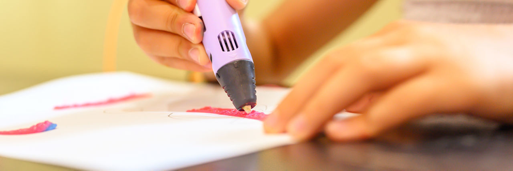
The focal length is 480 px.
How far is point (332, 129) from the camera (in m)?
0.182
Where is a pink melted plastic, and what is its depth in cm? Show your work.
Location: (104, 101)
Edges: (53, 108), (150, 94)
Size in the image = sqrt((150 - 53)^2 + (108 - 94)^2) = 98 px
Actual size ≈ 6.5 cm
Depth = focal length * actual size / size in the image = 480 * 6.5 / 98 = 31.8 cm
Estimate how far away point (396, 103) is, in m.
0.176
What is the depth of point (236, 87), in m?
0.209
